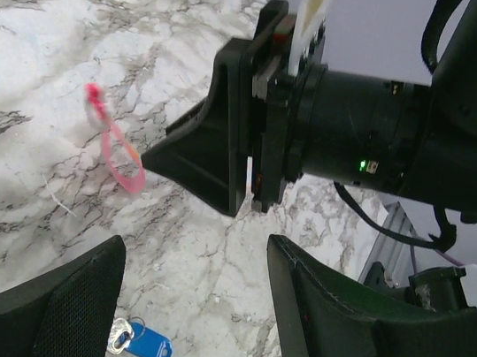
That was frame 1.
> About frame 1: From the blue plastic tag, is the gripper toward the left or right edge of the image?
right
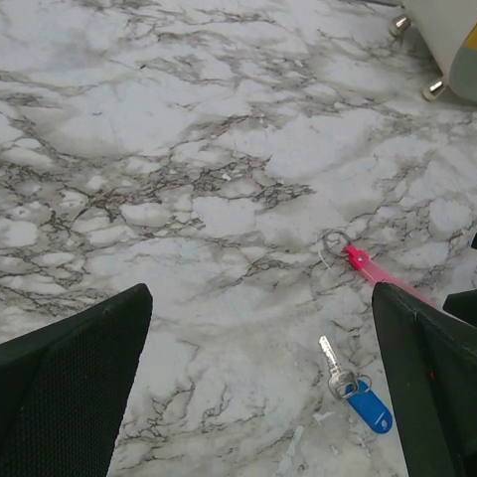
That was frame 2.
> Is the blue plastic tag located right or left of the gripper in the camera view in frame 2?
right
